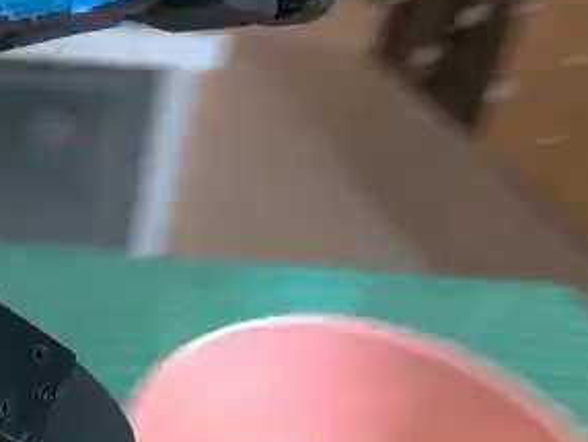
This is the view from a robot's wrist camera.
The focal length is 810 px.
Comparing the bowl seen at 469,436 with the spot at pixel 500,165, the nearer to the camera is the bowl seen at 469,436.
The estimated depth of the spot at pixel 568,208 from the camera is 227 cm.
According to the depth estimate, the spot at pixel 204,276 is 57 cm from the camera.
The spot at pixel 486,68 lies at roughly 264 cm from the camera.
